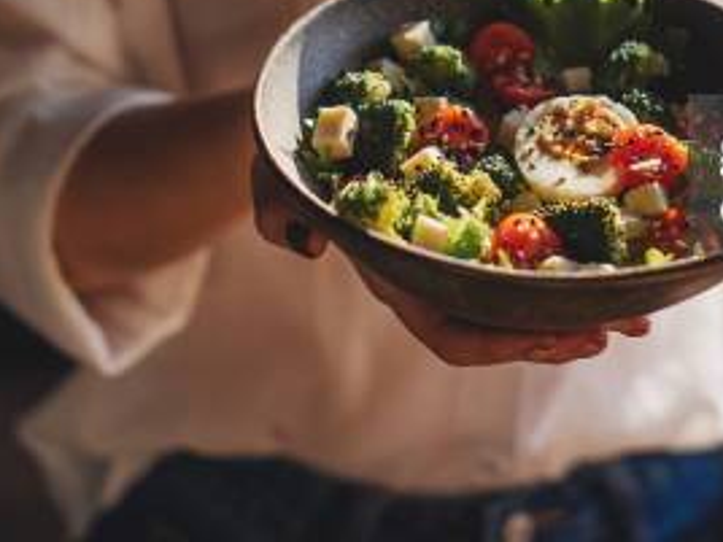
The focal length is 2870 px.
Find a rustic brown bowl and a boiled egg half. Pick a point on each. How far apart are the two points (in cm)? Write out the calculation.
Rustic brown bowl: at (486, 284), depth ≈ 101.6 cm
Boiled egg half: at (570, 146), depth ≈ 107.5 cm
Gap across the image ≈ 5.5 cm
Depth gap = 107.5 − 101.6 = 5.9 cm
Straight-line distance = √(gap across the image² + depth gap²) = √(5.5² + 5.9²) = 8.1 cm
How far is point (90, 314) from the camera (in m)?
1.38
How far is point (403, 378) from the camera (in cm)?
142.9
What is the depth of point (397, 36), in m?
1.12
